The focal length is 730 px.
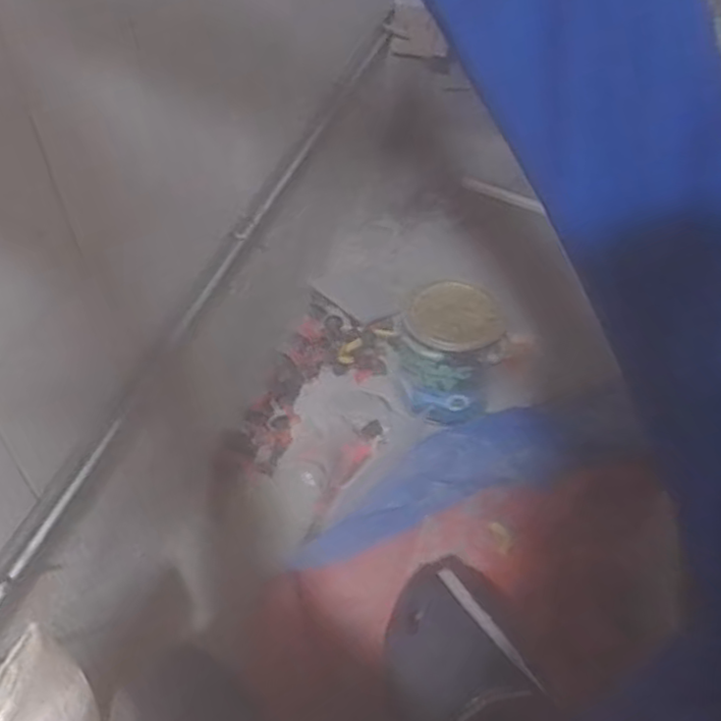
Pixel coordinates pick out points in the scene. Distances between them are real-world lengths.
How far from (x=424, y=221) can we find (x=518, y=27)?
144.3 cm

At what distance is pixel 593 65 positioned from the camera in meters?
0.248

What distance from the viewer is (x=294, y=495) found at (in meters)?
1.099

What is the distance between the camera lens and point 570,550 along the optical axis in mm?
992

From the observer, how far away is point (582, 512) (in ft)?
3.311

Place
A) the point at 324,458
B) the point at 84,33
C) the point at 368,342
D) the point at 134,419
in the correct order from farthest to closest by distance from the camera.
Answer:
the point at 368,342, the point at 324,458, the point at 134,419, the point at 84,33

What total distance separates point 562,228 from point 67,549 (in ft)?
2.181

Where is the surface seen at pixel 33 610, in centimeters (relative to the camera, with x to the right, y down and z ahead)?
(-32.5, 24.8, 72.6)

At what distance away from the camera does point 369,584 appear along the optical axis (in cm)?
101.4

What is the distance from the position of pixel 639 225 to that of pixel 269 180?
0.820 meters

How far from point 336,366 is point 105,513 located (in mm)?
544

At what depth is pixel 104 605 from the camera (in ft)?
2.852

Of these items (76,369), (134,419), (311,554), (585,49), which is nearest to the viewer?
(585,49)

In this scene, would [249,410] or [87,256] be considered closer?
[87,256]

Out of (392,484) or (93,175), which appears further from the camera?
(392,484)

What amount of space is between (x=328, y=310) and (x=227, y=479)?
0.416 m

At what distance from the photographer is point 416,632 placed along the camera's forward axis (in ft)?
2.623

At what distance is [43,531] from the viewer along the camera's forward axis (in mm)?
691

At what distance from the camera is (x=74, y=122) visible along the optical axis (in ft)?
1.919

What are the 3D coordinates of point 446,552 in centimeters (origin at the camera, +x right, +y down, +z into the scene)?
(12.5, 27.9, 106.0)

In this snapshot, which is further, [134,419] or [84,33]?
[134,419]

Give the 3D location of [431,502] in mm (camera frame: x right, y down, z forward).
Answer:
(103, 205, 1054)

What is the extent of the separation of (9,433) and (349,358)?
746mm
